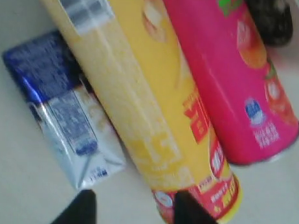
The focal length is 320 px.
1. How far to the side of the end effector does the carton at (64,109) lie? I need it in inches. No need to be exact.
left by 2 inches
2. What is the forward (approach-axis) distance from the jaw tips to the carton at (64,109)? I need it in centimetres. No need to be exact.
10 centimetres
